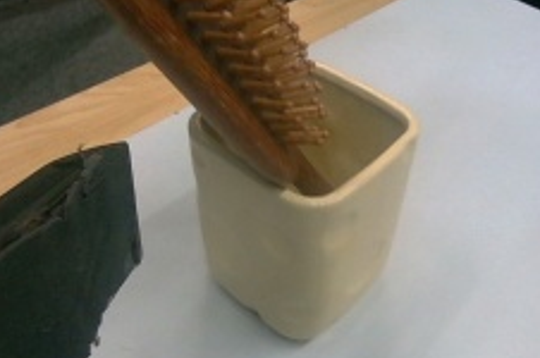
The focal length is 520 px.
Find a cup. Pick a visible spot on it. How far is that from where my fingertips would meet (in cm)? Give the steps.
Where the fingertips would meet: at (388, 180), depth: about 11.4 cm
Cup: at (302, 204), depth: about 19.3 cm
Forward = object depth - fingertip depth = 19.3 - 11.4 = 7.9 cm
Right of the fingertips: about -2.5 cm
Down from the fingertips: about 1.4 cm
Total distance = sqrt(forward^2 + right^2 + down^2) = sqrt(7.9^2 + (-2.5)^2 + 1.4^2) = 8.4 cm
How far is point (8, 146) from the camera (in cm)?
37.6
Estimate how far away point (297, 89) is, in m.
0.177
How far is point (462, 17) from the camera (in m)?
0.547
